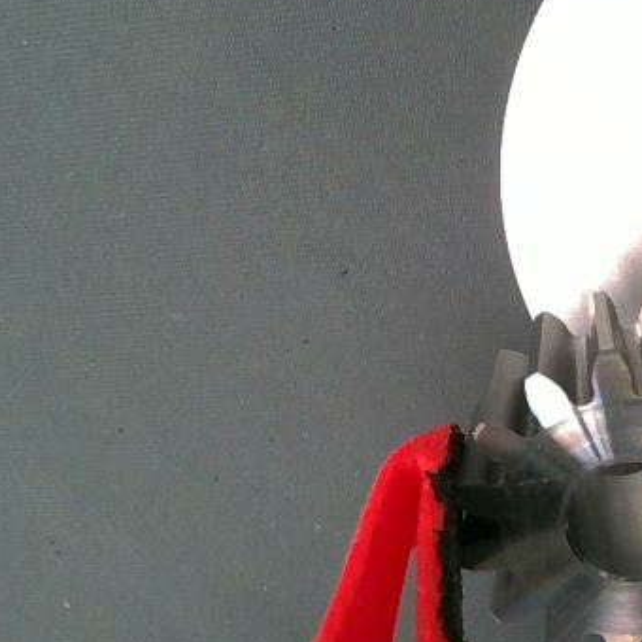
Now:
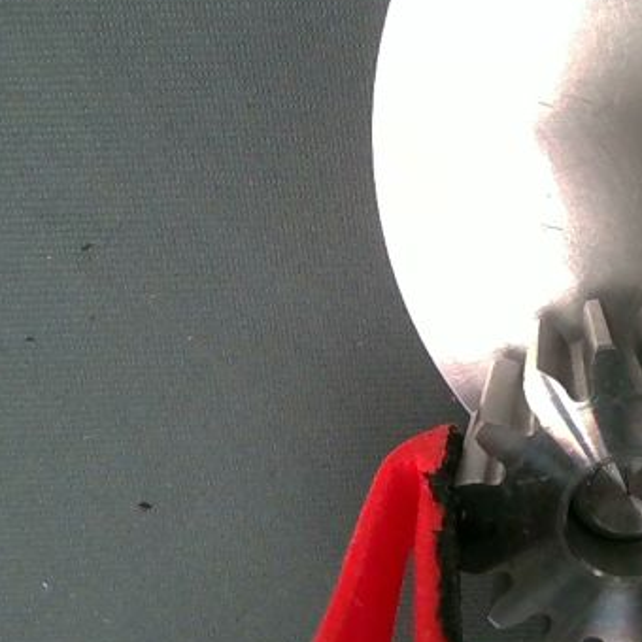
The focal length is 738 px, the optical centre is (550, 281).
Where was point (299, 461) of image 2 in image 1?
hidden
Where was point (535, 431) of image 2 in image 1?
moved
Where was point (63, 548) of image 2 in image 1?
[322, 510]
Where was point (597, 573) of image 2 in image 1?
moved
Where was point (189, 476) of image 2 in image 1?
hidden
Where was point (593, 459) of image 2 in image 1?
moved
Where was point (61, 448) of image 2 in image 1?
[320, 435]
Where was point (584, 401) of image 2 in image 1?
moved
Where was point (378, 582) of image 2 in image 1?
on the gripper
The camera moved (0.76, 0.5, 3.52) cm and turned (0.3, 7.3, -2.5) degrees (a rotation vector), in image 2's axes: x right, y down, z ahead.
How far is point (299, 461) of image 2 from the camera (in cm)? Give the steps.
Same point in image 1: hidden, so can't triangulate
Depth by eye ~ 12.1 cm
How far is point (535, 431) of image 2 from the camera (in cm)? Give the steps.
Same point in image 1: it moved, so can't triangulate
Depth by eye ~ 8.7 cm
